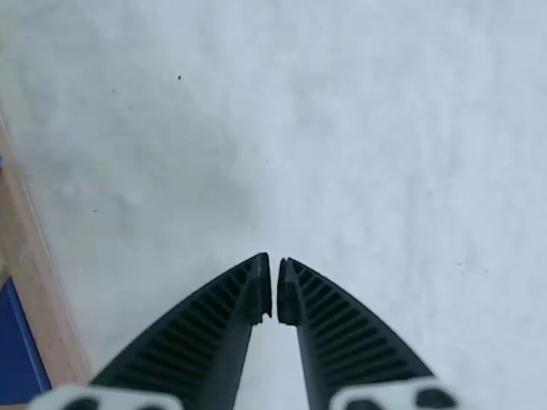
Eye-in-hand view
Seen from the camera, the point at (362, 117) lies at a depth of 0.135 m.
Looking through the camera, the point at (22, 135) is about 0.142 m away.
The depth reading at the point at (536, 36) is 0.125 m.
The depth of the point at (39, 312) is 0.151 m.
